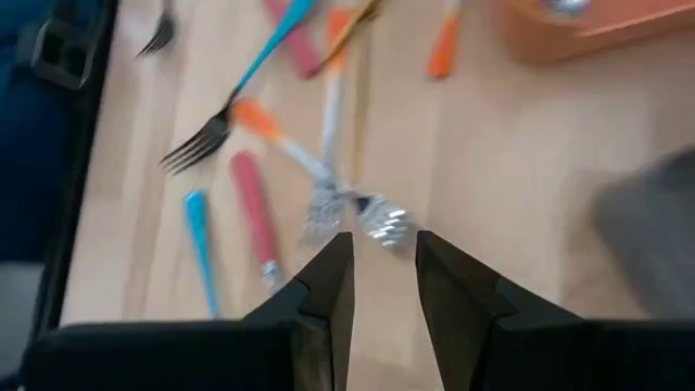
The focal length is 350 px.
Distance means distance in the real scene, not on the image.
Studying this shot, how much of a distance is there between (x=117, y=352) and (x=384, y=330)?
0.830 ft

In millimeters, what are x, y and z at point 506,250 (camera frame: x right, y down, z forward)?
(115, 39, 252)

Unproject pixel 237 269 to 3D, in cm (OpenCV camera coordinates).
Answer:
(-9.3, 6.2, 30.0)

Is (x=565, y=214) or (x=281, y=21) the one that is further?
(x=281, y=21)

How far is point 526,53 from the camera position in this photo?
251 mm

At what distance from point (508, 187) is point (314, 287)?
8.87 inches

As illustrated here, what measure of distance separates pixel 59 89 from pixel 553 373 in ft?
1.436

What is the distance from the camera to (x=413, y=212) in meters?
0.270

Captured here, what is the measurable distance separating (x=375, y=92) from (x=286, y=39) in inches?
3.72

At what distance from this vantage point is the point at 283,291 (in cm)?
6.8

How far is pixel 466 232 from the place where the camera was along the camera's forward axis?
0.260 m

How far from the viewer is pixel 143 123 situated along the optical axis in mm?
336

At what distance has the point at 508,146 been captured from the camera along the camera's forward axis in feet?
0.848

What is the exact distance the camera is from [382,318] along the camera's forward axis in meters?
0.268

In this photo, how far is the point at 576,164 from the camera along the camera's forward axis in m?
0.247

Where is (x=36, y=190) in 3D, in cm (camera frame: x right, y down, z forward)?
(-30.5, -0.6, 34.3)

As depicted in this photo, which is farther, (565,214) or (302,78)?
(302,78)

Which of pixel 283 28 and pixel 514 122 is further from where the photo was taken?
pixel 283 28

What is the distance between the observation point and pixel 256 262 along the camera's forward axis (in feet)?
0.975

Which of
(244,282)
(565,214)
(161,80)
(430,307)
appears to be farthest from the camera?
(161,80)

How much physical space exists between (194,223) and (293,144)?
110 mm

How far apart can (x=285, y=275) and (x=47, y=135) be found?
0.900ft

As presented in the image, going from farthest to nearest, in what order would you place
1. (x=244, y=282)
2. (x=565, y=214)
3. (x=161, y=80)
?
(x=161, y=80), (x=244, y=282), (x=565, y=214)
